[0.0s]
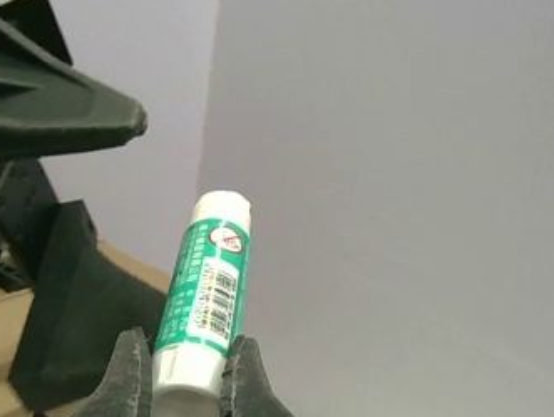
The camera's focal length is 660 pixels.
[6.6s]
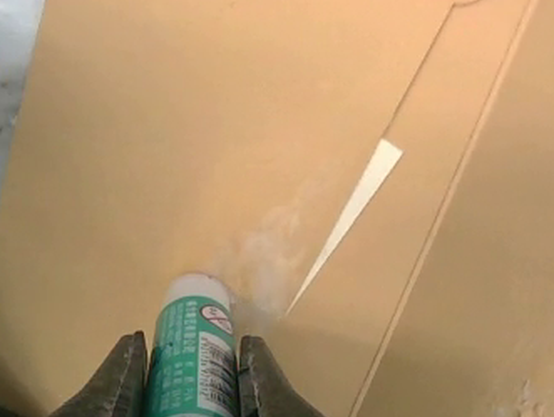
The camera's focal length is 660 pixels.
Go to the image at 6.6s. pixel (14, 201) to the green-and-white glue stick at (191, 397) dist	89 mm
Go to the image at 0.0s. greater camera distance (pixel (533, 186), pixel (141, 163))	pixel (141, 163)
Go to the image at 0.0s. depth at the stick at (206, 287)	151 mm
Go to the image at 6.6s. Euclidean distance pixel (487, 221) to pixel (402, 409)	54 mm
